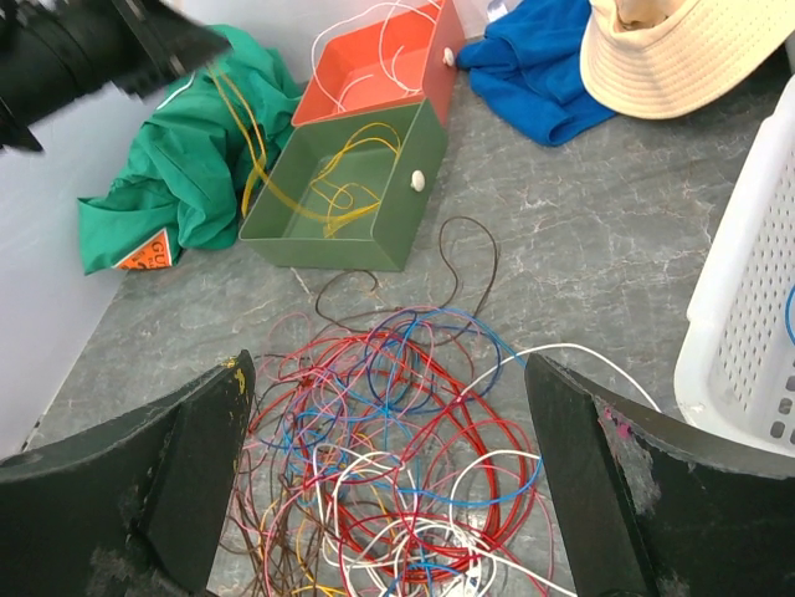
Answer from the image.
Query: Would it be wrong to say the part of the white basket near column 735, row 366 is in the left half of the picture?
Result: yes
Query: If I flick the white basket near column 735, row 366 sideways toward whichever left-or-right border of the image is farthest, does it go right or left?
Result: left
